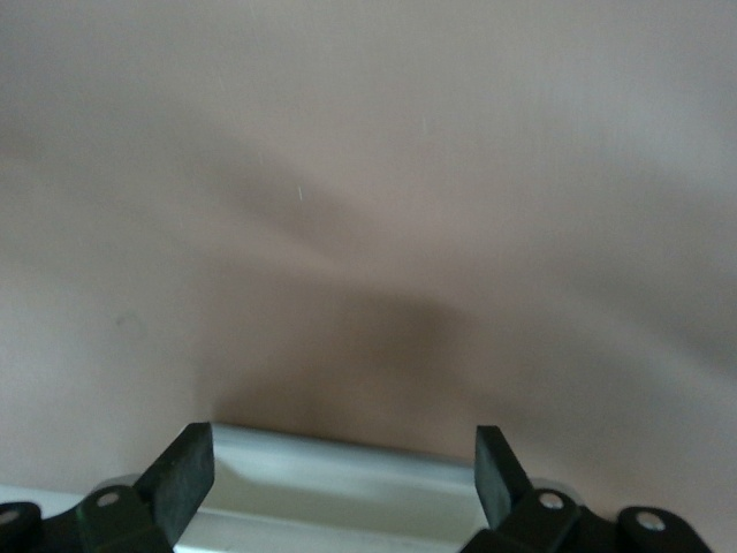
lens-to-spot at pixel (404,236) distance: 32 cm
measured depth of the spot at pixel (699,27): 26 cm
spatial distance the spot at pixel (297,222) to the spot at pixel (404,236): 8 cm
the spot at pixel (501,297) depth from viewpoint: 33 cm
the spot at pixel (700,51)–the spot at pixel (501,297) distance: 19 cm
estimated depth of the spot at pixel (297,222): 32 cm
deeper object, the spot at pixel (461,296) vs the spot at pixel (477,122): The spot at pixel (461,296)
the spot at pixel (700,51) depth value: 26 cm
